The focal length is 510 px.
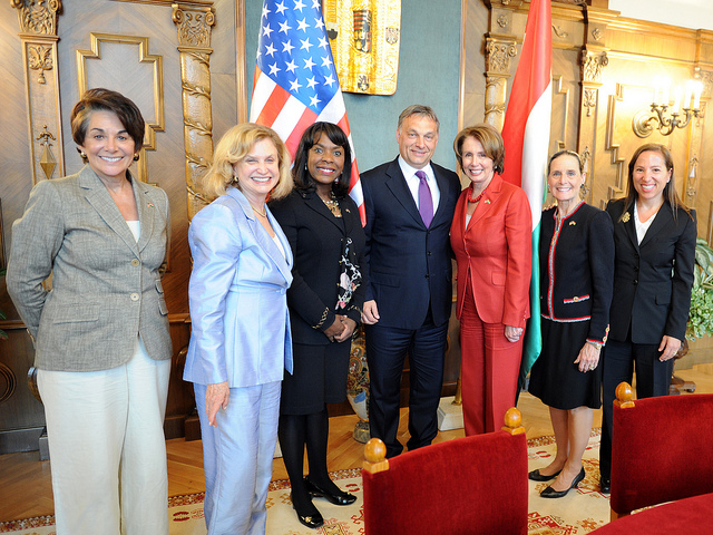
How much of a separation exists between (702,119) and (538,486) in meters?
3.69

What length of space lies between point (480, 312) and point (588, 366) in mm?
574

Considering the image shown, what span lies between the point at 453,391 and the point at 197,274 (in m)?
2.75

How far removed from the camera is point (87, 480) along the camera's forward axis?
5.67 ft

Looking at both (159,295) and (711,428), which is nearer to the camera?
(711,428)

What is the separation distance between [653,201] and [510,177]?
0.73m

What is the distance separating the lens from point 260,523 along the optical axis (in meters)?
2.06

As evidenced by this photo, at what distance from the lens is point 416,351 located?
2664mm

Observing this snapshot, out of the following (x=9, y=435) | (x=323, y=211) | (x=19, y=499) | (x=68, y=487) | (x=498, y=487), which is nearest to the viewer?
(x=498, y=487)

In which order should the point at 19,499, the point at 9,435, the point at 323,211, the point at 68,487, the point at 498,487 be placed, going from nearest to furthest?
the point at 498,487 → the point at 68,487 → the point at 323,211 → the point at 19,499 → the point at 9,435

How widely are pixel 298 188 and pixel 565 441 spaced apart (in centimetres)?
192

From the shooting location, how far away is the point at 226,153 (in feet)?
6.06

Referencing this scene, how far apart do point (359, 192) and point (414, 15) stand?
178cm

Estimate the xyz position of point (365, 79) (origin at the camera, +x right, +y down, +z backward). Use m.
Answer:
(0.06, -1.27, -3.49)

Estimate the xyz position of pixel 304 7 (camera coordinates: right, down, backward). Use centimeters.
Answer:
(-26, -128, -254)

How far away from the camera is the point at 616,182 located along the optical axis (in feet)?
14.1

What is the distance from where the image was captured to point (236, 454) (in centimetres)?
187

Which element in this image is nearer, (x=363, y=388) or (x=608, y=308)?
(x=608, y=308)

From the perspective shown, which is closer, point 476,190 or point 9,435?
point 476,190

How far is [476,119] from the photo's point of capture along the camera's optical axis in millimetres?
3783

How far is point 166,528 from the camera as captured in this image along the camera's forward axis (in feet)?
6.42

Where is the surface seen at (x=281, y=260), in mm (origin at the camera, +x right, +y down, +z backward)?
(-277, -27, -1897)

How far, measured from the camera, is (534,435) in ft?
11.1
